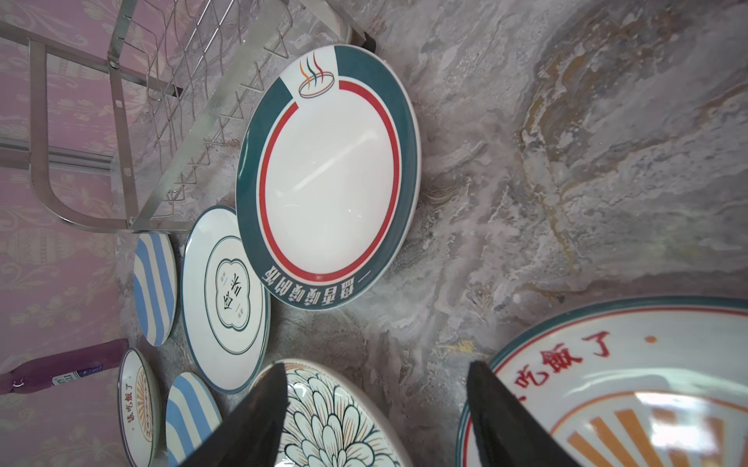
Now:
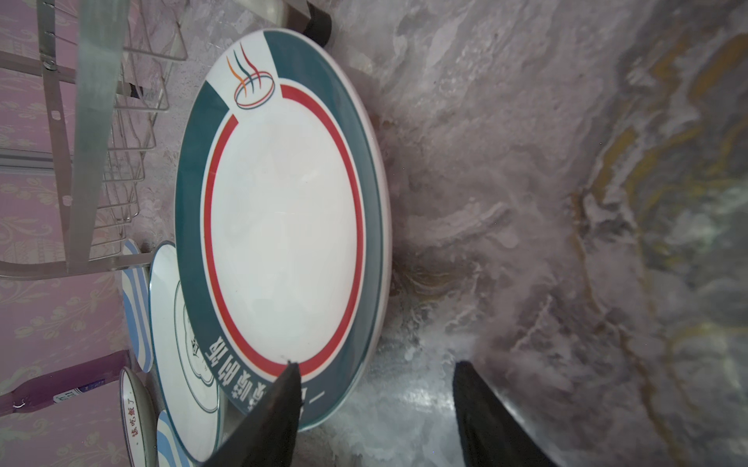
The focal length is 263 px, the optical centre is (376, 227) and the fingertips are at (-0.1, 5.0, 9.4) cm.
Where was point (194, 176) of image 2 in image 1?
[256, 147]
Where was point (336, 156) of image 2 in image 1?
[379, 124]
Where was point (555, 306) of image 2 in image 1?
[510, 190]
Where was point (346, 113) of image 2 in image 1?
[392, 94]
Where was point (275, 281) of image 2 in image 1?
[323, 216]
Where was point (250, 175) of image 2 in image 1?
[305, 144]
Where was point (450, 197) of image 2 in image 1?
[453, 142]
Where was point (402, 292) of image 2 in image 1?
[421, 205]
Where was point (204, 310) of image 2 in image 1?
[258, 249]
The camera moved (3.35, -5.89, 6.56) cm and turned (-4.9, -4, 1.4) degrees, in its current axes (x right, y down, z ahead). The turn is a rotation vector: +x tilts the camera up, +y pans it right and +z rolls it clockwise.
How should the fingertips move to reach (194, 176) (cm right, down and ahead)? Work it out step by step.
Match in image 1: (256, 147)
Lens distortion: small
Corrected for the turn = (256, 147) rotated by (4.9, 4, -1.4) degrees = (272, 127)
Disparity in x = 272 - 194 = 78 px
Pixels from centre = 272 - 376 = -104 px
Depth = (focal length × move right - pixels from centre × move ahead) / disparity = (263 × 3.35 - (-104) × 6.56) / 78 = (881.05 - (-682.24)) / 78 = 1563.29 / 78 = 20.0 cm
Right of the camera ≈ -13.8 cm
Down from the camera ≈ -3.7 cm
Offset = (right, down, depth) - fingertips = (-13.8, -3.7, 20.0) - (-0.1, 5.0, 9.4) = (-13.7, -8.7, 10.6) cm
Between the fingers? no
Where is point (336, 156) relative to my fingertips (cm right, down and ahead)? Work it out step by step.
Match in image 1: (379, 124)
Lens distortion: small, but non-square pixels can throw off triangulation
Depth ≈ 12.8 cm
Right of the camera ≈ -1.9 cm
Down from the camera ≈ -3.2 cm
Offset = (right, down, depth) - fingertips = (-1.9, -3.2, 12.8) - (-0.1, 5.0, 9.4) = (-1.8, -8.2, 3.4) cm
Between the fingers? no
